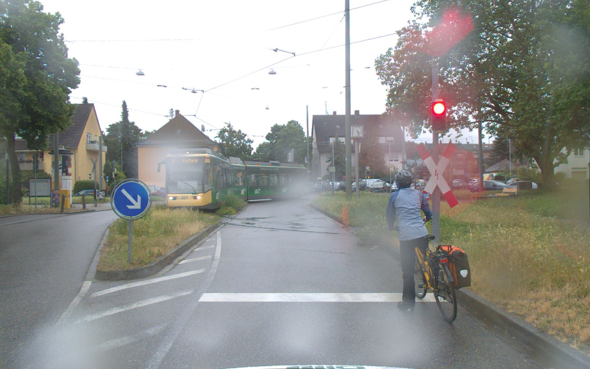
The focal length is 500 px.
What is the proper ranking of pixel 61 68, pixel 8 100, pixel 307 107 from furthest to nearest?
pixel 307 107, pixel 61 68, pixel 8 100

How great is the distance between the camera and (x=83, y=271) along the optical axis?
837 cm

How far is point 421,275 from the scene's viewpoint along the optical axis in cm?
643

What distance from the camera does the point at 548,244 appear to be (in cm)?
720

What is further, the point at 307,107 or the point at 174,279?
the point at 307,107

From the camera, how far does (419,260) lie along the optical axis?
589 cm

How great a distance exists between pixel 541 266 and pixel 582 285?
0.58 metres

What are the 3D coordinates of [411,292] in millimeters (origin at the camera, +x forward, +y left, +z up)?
(6022, -1358, -1283)

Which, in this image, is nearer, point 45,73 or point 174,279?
point 174,279

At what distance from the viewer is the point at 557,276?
670 centimetres

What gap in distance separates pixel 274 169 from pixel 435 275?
38380mm

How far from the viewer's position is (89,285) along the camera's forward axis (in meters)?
8.03

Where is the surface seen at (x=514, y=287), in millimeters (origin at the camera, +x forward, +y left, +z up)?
(6441, -2785, -1305)

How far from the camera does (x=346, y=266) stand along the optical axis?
907 centimetres

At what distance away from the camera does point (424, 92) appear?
35.4 metres

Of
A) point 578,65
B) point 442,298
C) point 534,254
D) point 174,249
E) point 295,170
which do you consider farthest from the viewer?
point 295,170

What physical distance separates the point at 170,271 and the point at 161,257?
592mm

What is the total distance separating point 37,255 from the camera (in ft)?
26.5

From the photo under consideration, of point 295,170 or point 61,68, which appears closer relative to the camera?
point 61,68

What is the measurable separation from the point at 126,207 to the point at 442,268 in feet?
18.1

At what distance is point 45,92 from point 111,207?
2246 cm

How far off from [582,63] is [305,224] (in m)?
14.5

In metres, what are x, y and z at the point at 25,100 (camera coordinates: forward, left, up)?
(27.77, 15.34, 4.32)
